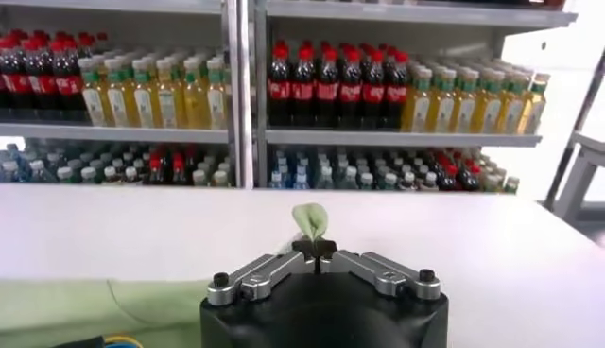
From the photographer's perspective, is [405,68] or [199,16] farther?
[199,16]

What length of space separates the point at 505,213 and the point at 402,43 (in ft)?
3.119

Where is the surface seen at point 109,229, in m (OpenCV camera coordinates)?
(-0.227, 0.059, 0.358)

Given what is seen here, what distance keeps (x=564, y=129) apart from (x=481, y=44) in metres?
0.707

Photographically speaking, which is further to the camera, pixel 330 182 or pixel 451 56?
pixel 451 56

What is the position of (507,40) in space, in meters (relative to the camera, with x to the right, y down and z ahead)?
(0.763, -0.522, 1.178)

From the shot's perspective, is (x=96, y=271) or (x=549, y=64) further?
(x=549, y=64)

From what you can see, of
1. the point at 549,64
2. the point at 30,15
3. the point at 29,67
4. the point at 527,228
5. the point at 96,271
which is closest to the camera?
the point at 96,271

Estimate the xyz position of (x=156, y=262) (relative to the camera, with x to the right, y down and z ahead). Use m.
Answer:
(-0.150, 0.085, 0.313)

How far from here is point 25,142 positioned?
1163 millimetres

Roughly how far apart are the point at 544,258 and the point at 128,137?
1017mm

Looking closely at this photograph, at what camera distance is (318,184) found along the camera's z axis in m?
1.032

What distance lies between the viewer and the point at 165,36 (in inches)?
45.00

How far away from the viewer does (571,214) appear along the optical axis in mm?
886

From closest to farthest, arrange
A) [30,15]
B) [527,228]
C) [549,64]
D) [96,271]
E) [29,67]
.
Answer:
[96,271]
[527,228]
[29,67]
[30,15]
[549,64]

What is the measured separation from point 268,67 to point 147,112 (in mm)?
386

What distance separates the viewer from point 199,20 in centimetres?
112.9

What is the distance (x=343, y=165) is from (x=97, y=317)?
886 millimetres

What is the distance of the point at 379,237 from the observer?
367mm

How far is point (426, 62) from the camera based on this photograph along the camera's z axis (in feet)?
3.458

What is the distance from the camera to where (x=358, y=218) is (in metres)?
0.400

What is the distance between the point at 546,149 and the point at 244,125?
1532 millimetres

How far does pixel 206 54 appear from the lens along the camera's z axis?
1.071 metres
